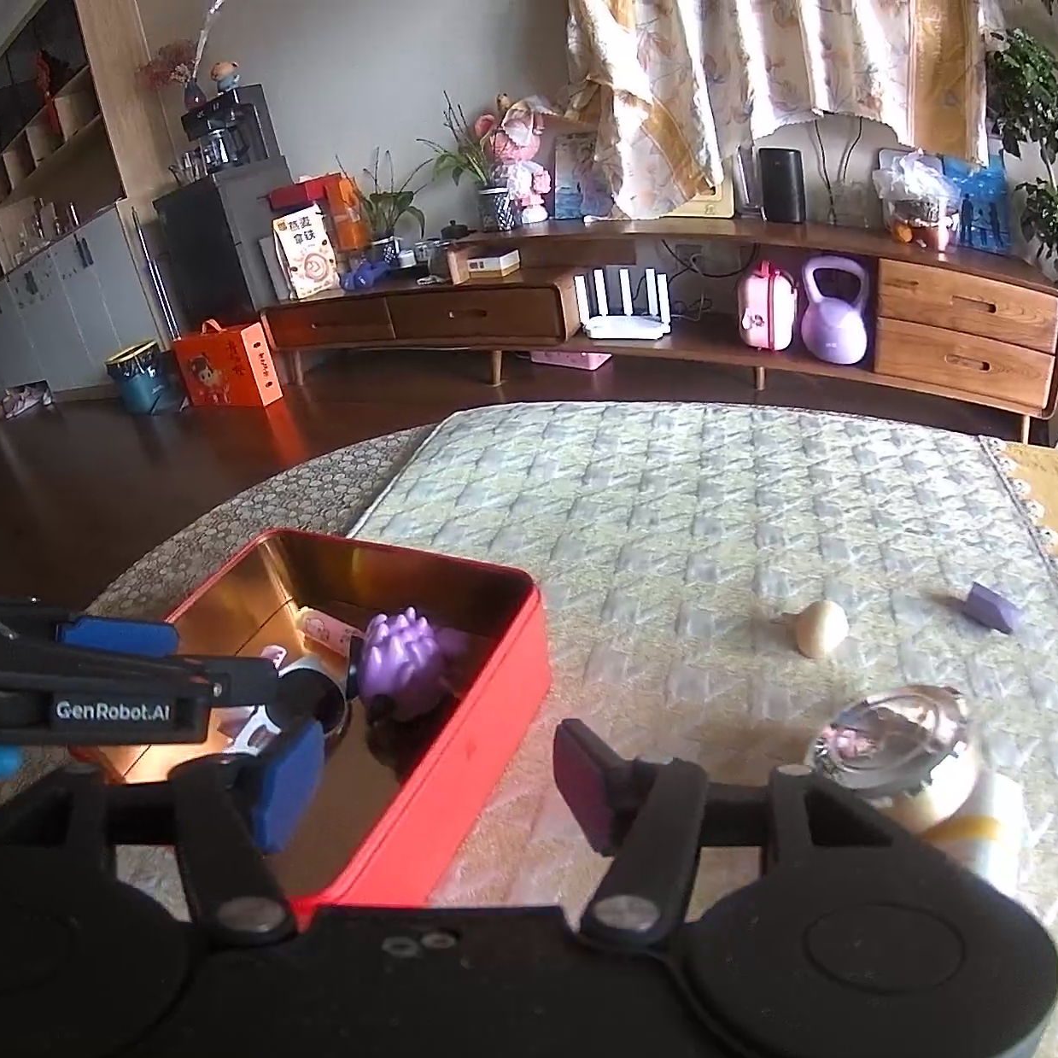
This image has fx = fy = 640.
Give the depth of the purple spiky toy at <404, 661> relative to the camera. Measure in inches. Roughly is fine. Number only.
11

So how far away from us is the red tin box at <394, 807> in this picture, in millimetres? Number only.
211

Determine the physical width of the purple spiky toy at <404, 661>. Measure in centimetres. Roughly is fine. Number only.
4

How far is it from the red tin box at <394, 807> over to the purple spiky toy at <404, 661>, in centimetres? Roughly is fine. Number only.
8

